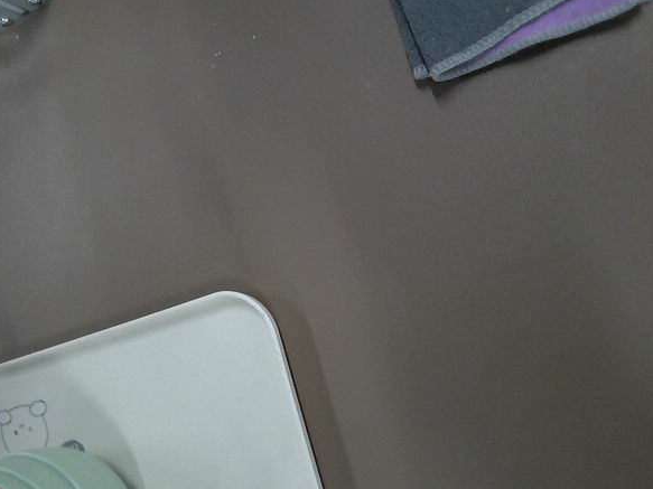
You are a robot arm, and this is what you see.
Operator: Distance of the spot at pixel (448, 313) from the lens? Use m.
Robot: 0.287
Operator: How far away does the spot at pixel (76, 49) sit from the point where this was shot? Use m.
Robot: 0.382
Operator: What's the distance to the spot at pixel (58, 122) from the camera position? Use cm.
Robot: 38.9
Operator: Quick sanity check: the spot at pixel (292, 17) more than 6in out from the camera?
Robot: Yes.
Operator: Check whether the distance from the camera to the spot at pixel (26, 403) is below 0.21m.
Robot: No.
